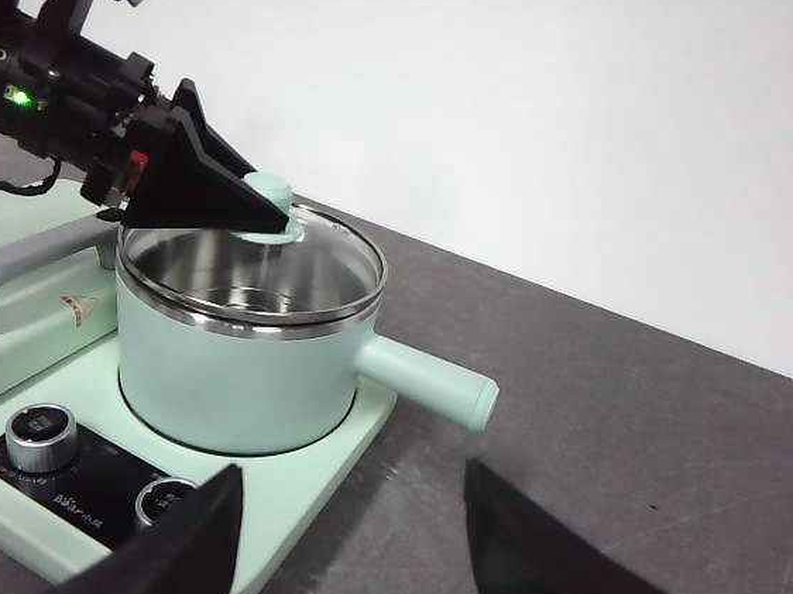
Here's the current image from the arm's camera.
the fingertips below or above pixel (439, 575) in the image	above
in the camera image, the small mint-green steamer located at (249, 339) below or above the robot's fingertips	above
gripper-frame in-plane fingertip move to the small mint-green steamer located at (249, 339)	left: 5.2 cm and down: 4.7 cm
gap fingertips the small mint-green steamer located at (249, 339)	20.3 cm
